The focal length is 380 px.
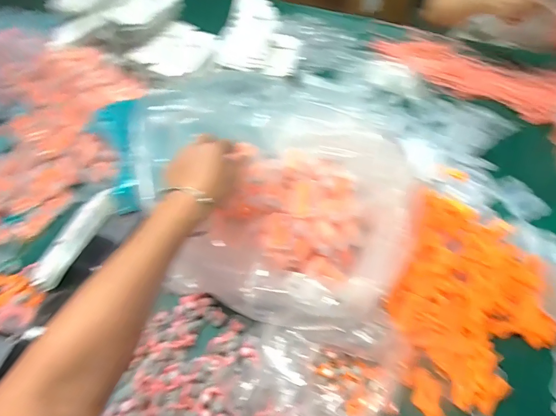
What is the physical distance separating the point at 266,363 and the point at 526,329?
0.354m

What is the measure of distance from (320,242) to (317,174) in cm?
10.9

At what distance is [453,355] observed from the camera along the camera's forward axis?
0.481m

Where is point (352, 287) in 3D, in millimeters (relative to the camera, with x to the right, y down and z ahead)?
(90, 96, 455)

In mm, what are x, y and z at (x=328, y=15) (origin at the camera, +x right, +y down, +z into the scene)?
(153, -580, 1133)

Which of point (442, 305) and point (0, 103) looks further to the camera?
point (0, 103)

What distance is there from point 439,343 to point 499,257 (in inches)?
6.48

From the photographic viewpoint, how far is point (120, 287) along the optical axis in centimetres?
32.7

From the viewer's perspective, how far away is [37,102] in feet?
2.428

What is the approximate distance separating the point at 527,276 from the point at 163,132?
535mm

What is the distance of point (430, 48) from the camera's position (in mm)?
1002

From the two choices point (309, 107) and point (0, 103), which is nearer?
point (309, 107)

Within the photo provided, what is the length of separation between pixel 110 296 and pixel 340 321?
26.2cm

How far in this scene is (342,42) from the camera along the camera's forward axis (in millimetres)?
1009

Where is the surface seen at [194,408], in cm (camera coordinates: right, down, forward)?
(-9.6, 23.0, 43.3)

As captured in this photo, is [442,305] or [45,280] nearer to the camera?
[442,305]

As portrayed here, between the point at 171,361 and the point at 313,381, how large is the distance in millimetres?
183

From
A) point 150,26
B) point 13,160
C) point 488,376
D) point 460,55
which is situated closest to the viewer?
point 488,376

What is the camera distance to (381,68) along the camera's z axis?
86.9cm

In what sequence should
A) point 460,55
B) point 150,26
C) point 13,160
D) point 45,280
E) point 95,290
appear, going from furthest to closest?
point 460,55
point 150,26
point 13,160
point 45,280
point 95,290

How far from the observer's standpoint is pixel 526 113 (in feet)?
2.605

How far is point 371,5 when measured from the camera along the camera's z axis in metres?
1.526

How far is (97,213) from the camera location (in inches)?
24.19
